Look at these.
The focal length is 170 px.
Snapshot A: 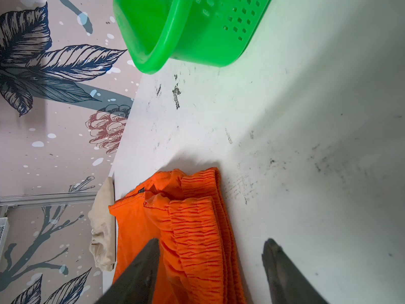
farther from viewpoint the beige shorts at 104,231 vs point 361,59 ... the beige shorts at 104,231
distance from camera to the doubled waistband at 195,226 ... 7 in
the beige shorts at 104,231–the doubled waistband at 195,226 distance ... 25 in
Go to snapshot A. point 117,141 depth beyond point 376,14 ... 25 in
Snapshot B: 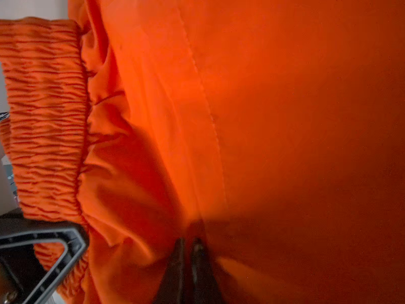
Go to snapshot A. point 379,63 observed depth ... 4 in
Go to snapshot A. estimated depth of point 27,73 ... 18 in
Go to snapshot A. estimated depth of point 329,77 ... 5 in
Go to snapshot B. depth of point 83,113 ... 4 in
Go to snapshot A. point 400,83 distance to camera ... 4 in
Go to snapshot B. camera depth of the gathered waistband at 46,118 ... 3 in
